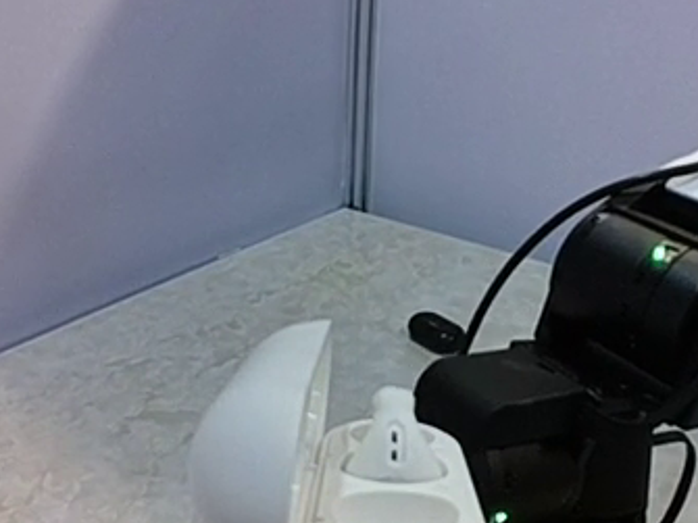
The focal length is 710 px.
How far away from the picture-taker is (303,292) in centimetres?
82.8

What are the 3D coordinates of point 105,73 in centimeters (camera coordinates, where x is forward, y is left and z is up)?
(72.8, 26.7, 20.3)

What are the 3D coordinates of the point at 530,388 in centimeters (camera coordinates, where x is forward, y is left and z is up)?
(24.0, -6.3, -4.5)

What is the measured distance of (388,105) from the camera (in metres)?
1.089

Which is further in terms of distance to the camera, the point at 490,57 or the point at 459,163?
the point at 459,163

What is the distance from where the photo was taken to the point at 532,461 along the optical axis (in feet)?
0.776

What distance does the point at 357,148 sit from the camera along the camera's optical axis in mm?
1132

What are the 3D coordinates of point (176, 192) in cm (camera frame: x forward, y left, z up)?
(85.4, 21.3, 8.4)

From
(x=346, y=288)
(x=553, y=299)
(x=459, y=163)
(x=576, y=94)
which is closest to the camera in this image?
(x=553, y=299)

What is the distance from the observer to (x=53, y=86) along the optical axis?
677 millimetres

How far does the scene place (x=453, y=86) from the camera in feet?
3.305

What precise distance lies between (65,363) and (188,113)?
0.341 metres

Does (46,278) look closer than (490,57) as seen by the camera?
Yes

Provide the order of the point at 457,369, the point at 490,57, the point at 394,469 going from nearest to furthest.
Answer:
the point at 394,469, the point at 457,369, the point at 490,57

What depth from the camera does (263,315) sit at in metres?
0.771

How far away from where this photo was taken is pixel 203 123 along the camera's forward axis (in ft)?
2.838

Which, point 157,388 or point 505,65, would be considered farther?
point 505,65

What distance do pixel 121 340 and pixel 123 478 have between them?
0.223m

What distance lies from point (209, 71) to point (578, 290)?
67.7cm

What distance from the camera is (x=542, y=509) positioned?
237mm

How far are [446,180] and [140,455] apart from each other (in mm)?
669

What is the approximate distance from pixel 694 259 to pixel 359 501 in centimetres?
20.6

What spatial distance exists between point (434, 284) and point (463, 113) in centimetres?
29.4
